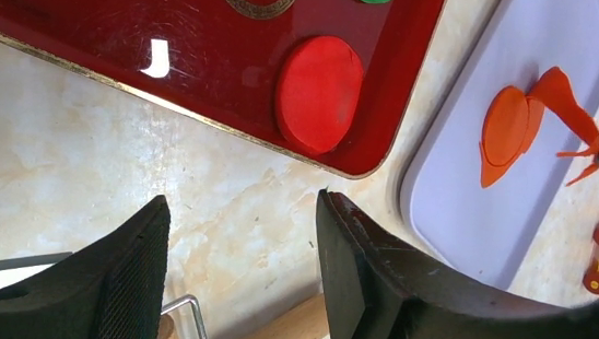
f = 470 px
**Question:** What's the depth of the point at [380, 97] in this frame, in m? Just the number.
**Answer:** 0.290

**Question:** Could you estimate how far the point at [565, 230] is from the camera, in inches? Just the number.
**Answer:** 22.7

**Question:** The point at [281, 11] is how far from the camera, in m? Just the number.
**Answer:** 0.233

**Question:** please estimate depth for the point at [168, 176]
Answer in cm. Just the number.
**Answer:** 21.8

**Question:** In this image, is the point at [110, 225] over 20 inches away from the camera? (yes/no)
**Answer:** no

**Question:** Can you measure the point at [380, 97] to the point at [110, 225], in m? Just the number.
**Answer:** 0.172

